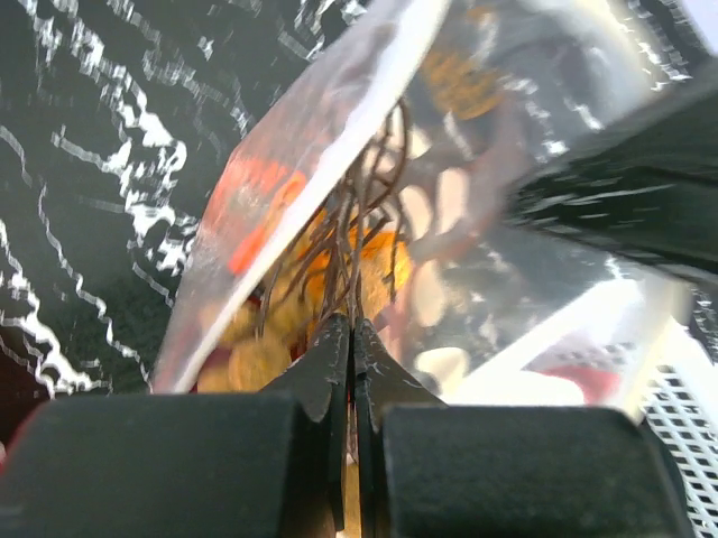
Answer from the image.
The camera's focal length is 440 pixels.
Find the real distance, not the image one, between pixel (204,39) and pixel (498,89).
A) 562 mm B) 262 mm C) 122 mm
B
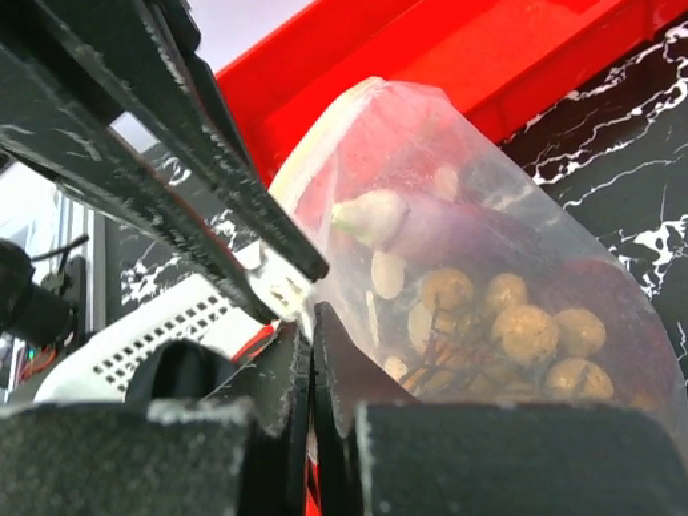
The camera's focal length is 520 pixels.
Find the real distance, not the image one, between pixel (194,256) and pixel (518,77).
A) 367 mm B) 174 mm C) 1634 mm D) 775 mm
A
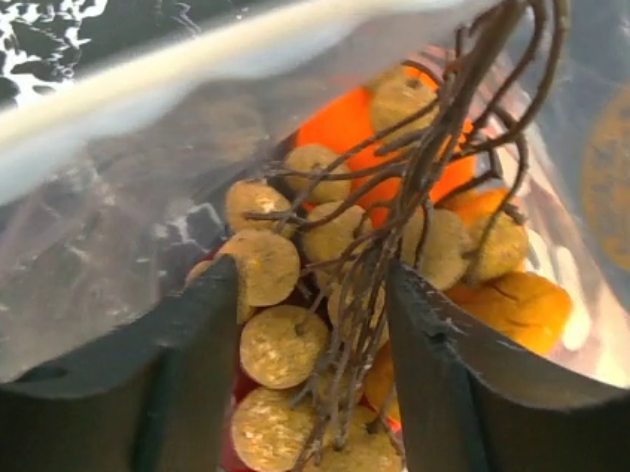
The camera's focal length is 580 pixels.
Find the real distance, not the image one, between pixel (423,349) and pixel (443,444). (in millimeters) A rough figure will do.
17 mm.
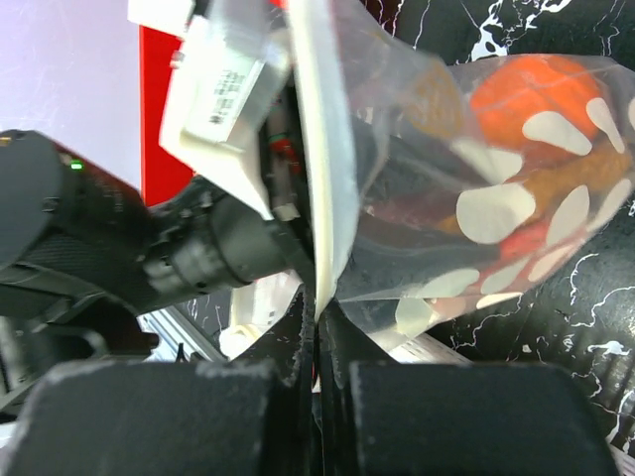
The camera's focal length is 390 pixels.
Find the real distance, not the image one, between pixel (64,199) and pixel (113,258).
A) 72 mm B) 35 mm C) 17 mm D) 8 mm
B
